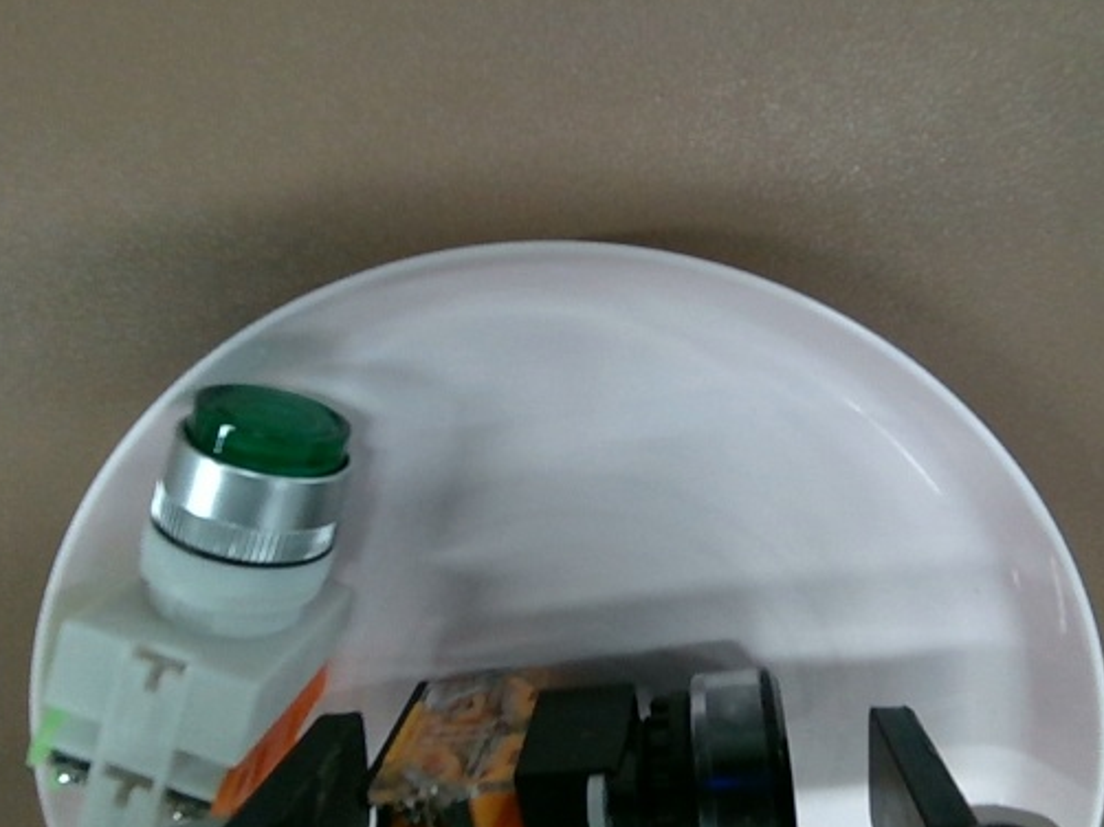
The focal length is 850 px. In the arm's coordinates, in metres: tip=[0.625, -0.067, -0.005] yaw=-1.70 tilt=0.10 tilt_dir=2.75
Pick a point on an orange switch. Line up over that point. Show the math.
Orange switch: at (592, 786)
Where the gripper would land: (617, 724)
Gap right in the picture ~ -0.001 m
Gap up in the picture ~ 0.010 m, ignoring height (the point only appears below the landing spot because of the viewpoint)
Picture right, in the arm's axes = (cos(yaw), sin(yaw)) = (cos(-1.70), sin(-1.70)) = (-0.129, -0.992)
Picture up, in the arm's axes = (-sin(yaw), cos(yaw)) = (0.992, -0.129)
Move = gap right * picture right + gap up * picture up = -0.001 * (-0.129, -0.992) + 0.010 * (0.992, -0.129) = (0.010, 0.000) m
Goal = tip + move = (0.625, -0.067) + (0.010, 0.000) = (0.635, -0.067) m
Length of the move = sqrt(0.010**2 + 0.000**2) = 0.010 m
Lined up before the move (within 0.02 m)? 0.010 < 0.02, so yes
